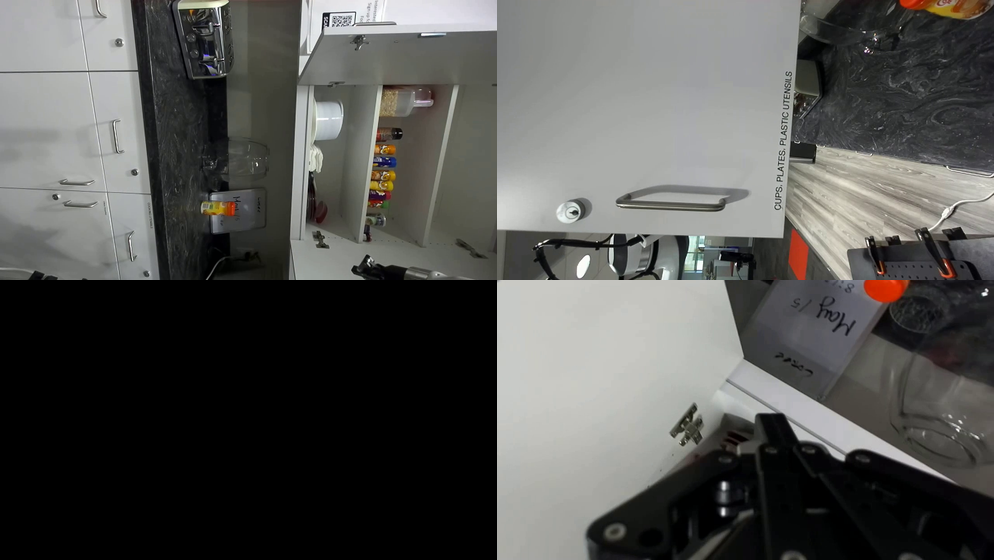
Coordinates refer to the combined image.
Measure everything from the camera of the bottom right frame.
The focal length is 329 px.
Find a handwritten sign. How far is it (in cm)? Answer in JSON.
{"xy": [819, 317], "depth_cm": 83.3}
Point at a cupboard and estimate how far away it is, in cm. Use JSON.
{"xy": [806, 411], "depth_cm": 50.1}
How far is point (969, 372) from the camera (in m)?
0.676
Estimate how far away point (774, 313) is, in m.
0.889
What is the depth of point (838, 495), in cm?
9.3
